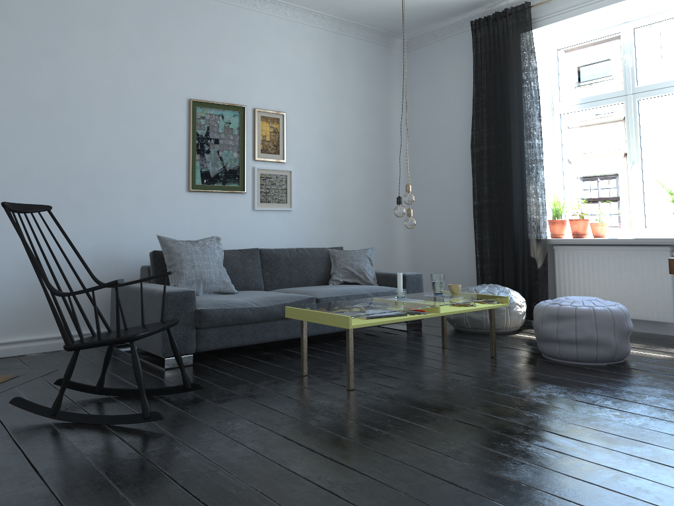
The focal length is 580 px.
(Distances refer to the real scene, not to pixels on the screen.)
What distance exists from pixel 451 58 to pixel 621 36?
1.70m

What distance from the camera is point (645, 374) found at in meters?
3.48

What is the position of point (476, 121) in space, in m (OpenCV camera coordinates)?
(1.41, -1.33, 5.77)

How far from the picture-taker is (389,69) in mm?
6481

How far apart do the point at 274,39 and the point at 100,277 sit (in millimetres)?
2740

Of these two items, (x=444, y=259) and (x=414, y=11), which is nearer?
(x=414, y=11)

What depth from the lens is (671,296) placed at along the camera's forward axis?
4.61m

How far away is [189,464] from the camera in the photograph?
222cm

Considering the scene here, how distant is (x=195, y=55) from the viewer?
16.4ft

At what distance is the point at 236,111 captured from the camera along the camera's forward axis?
526cm

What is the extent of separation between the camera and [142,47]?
4696mm

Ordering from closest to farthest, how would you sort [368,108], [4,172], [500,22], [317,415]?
1. [317,415]
2. [4,172]
3. [500,22]
4. [368,108]

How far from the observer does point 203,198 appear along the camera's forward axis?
5.09 metres

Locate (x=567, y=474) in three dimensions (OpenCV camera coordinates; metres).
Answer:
(0.79, 0.75, 2.09)

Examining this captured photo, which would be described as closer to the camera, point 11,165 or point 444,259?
point 11,165

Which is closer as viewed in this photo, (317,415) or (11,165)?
(317,415)

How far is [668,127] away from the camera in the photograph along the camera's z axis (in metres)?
4.95

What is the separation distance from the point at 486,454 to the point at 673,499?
24.2 inches

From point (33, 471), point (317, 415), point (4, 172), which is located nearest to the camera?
point (33, 471)

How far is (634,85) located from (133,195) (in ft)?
14.8

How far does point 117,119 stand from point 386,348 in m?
2.78

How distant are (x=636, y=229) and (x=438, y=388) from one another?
10.0 ft

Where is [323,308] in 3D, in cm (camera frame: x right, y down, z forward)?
(-21, 81, 878)
